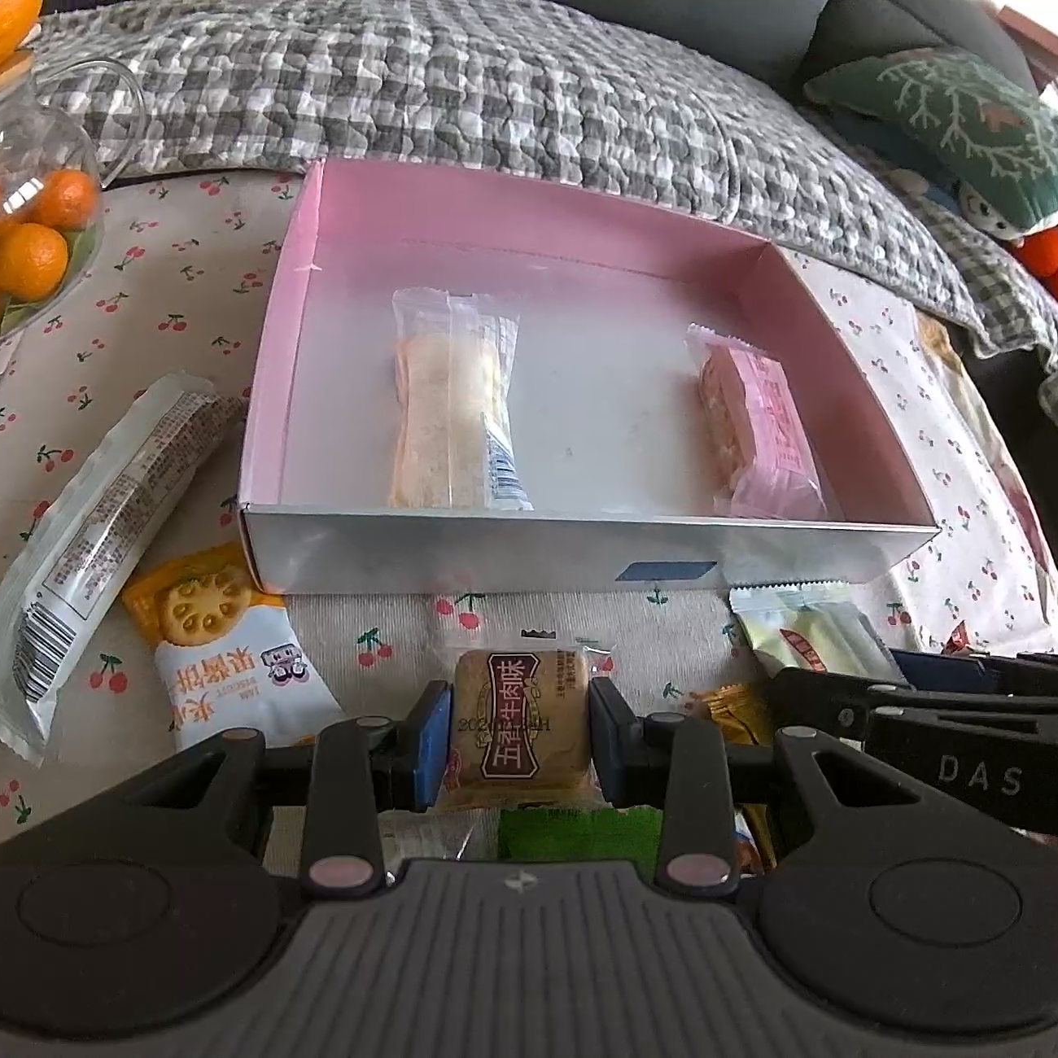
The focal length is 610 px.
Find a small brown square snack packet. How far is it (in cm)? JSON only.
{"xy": [521, 744], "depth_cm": 13.1}
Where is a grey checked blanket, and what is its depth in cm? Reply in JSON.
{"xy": [544, 89], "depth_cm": 29.1}
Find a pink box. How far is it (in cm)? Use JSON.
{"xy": [606, 281], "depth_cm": 29.2}
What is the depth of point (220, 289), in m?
0.23
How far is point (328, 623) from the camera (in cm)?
17.5
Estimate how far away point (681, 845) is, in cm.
6.4
